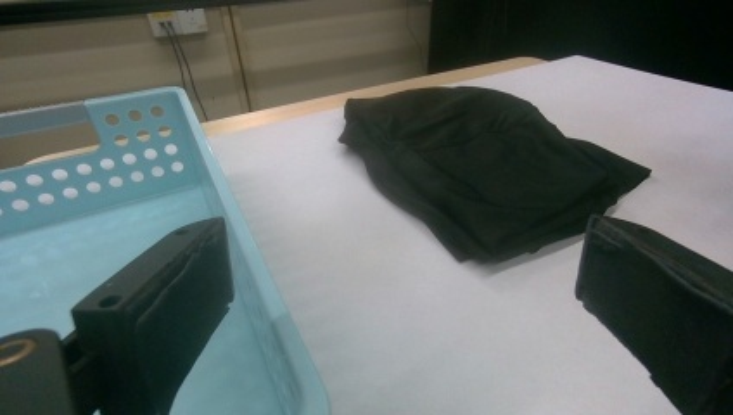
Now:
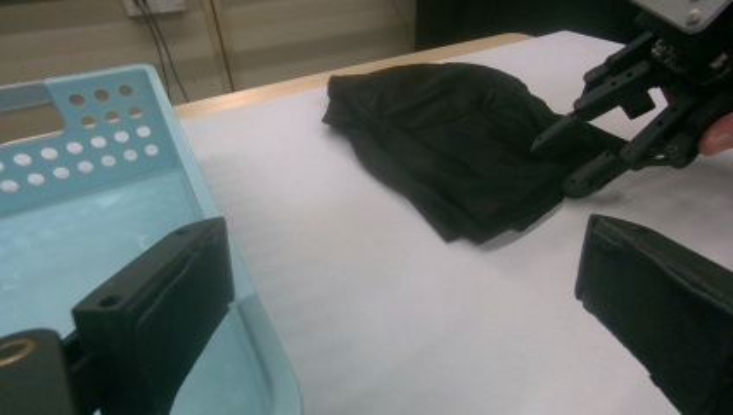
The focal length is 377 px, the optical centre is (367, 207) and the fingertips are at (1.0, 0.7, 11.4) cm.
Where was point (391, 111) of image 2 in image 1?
[405, 132]
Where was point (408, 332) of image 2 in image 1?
[420, 348]
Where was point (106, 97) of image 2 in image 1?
[138, 117]
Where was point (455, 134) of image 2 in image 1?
[466, 155]
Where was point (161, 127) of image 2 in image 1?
[188, 145]
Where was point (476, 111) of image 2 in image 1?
[487, 133]
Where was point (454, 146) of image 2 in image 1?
[464, 168]
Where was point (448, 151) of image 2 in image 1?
[459, 172]
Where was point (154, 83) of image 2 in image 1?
[185, 105]
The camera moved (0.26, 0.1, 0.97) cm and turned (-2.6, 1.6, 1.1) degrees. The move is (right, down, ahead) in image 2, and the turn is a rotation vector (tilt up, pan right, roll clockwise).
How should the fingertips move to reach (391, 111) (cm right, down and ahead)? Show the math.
In image 1: (405, 132)
Lens distortion: small
Without the rotation = (405, 132) rotated by (2.6, -1.6, -1.1) degrees = (393, 114)
Parallax in y = 114 - 111 = 3 px, too small to triangulate
Depth by eye ≈ 33.4 cm
Right of the camera = (x - centre x) · depth / focal length = (391 - 367) · 33.4 / 377 = 2.1 cm
Down from the camera = (y - centre y) · depth / focal length = (111 - 207) · 33.4 / 377 = -8.5 cm
Offset = (right, down, depth) - fingertips = (2.1, -8.5, 33.4) - (1.0, 0.7, 11.4) = (1.1, -9.2, 22.0) cm
Is that point where the fingertips would close? no
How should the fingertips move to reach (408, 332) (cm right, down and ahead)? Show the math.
In image 1: (420, 348)
Lens distortion: small
Without the rotation = (420, 348) rotated by (2.6, -1.6, -1.1) degrees = (411, 327)
Parallax in y = 327 - 332 = -5 px, too small to triangulate
Depth by eye ≈ 18.7 cm
Right of the camera = (x - centre x) · depth / focal length = (408 - 367) · 18.7 / 377 = 2.0 cm
Down from the camera = (y - centre y) · depth / focal length = (332 - 207) · 18.7 / 377 = 6.2 cm
Offset = (right, down, depth) - fingertips = (2.0, 6.2, 18.7) - (1.0, 0.7, 11.4) = (1.0, 5.5, 7.3) cm
Is that point where the fingertips would close? no
